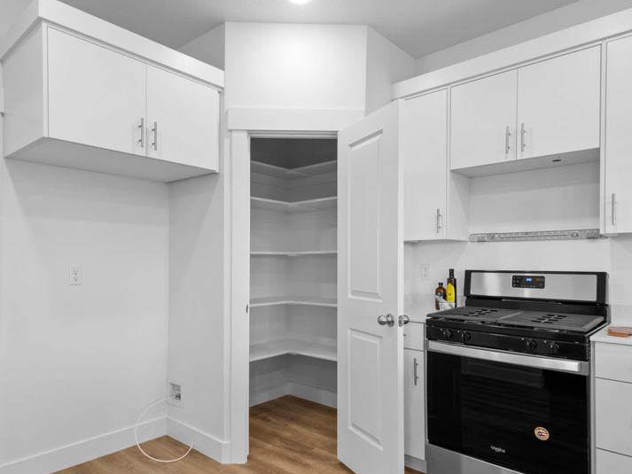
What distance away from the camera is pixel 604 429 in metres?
2.02

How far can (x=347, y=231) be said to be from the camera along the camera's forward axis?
267 cm

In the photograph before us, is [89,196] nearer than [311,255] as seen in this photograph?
Yes

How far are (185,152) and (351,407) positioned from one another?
5.87 ft

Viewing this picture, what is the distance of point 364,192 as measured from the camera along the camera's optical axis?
2.53 m

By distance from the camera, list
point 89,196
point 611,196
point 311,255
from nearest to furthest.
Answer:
point 611,196, point 89,196, point 311,255

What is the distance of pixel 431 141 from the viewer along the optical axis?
2.92 metres

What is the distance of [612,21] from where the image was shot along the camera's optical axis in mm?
2319

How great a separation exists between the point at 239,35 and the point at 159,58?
2.02ft

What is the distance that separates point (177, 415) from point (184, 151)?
180 cm

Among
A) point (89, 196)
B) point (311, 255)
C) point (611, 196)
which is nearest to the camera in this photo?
point (611, 196)

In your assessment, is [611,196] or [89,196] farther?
[89,196]

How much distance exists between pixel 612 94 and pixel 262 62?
75.9 inches

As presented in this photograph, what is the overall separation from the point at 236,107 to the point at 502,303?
2.05m

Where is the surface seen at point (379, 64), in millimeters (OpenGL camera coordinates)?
(422, 1154, -3069)

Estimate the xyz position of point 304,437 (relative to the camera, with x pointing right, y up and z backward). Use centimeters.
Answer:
(-8, -142, -311)

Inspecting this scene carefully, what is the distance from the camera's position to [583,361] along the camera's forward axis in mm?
2056

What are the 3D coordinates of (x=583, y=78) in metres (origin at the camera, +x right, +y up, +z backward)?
(1.37, 0.81, -2.39)

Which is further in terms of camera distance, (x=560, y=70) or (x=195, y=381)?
(x=195, y=381)

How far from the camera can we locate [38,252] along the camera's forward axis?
8.24ft

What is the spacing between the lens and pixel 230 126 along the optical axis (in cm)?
277

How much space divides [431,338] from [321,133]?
1.40 m

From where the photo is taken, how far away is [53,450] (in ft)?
8.22
